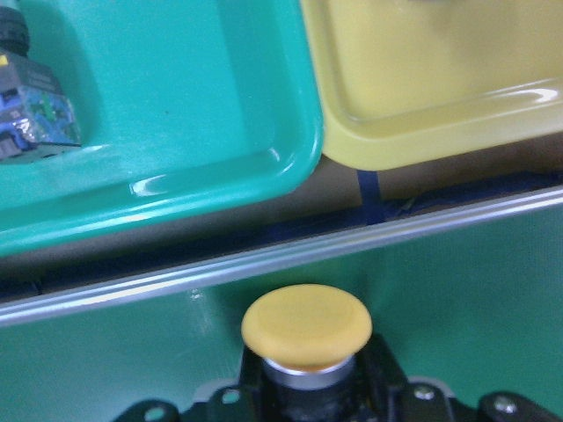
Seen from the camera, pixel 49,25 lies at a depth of 19 cm.
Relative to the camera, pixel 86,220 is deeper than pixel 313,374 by 6 cm.
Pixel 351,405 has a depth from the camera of 13 cm.
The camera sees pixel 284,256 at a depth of 14 cm.
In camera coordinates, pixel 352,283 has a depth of 15 cm.
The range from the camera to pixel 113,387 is 15 cm.
